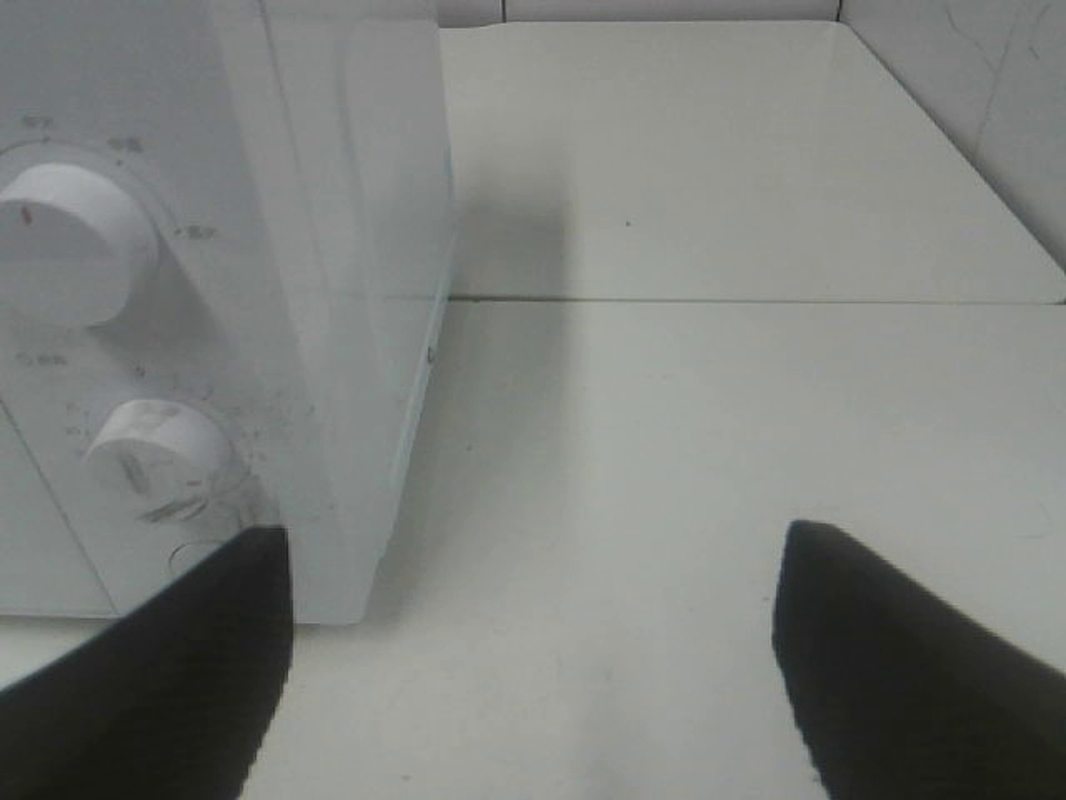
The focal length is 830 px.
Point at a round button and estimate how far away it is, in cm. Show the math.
Position in the image: (79, 242)
Edges: (79, 167), (79, 325)
Span in pixels = 325 − 167 = 158 px
Physical span ≈ 3.8 cm
Depth = focal length × physical span ÷ span in pixels = 830 × 3.8 ÷ 158 = 20.0 cm
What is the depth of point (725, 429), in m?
0.427
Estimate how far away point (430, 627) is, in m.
0.330
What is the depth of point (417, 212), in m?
0.398
